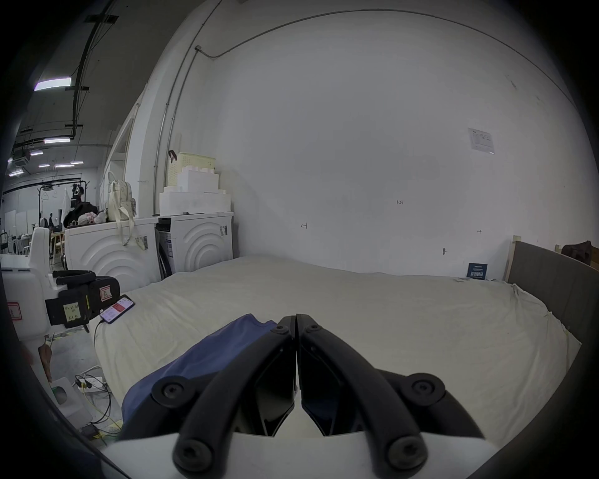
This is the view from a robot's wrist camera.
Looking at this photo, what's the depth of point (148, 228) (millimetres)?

737 millimetres

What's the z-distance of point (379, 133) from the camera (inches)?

37.4 inches

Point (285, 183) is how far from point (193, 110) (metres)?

1.677 metres

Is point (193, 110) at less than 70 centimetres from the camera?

no

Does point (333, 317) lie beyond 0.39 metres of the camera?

yes

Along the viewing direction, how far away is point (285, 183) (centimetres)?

127.4 centimetres

